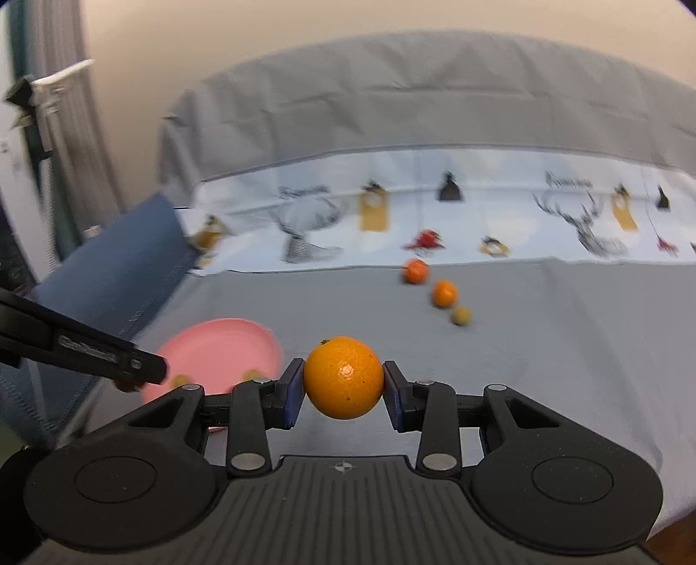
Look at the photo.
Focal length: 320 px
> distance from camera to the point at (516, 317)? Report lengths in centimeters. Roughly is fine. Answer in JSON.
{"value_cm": 43}
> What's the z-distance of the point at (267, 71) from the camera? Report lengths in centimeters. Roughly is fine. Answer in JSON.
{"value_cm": 60}
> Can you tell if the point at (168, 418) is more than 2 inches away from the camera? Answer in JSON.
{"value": true}
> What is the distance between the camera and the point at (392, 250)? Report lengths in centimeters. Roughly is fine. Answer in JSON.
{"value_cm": 62}
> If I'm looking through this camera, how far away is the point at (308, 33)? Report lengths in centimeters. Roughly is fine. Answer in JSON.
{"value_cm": 63}
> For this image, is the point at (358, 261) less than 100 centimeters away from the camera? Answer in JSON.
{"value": true}
